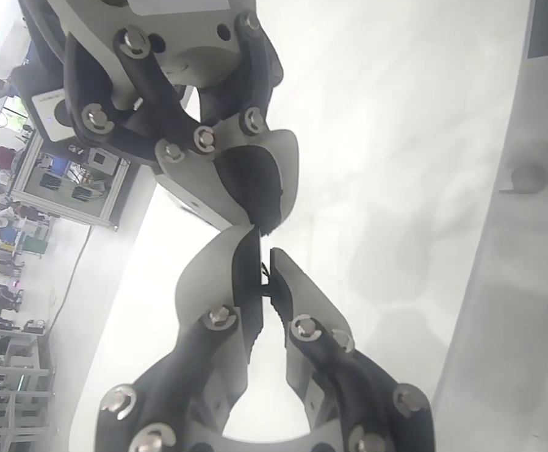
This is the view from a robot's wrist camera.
From the lens, the spot at pixel (126, 241) is about 2.726 meters away.
The spot at pixel (64, 273) is at a depth of 4.084 meters.
A string stretched from the spot at pixel (361, 310) to the spot at pixel (156, 61) would measure 0.193 meters.
The picture puts the spot at pixel (362, 210) at a depth of 0.245 meters.
The spot at pixel (367, 218) sits 0.239 meters from the camera.
The spot at pixel (51, 75) appears at a camera distance of 0.149 meters.
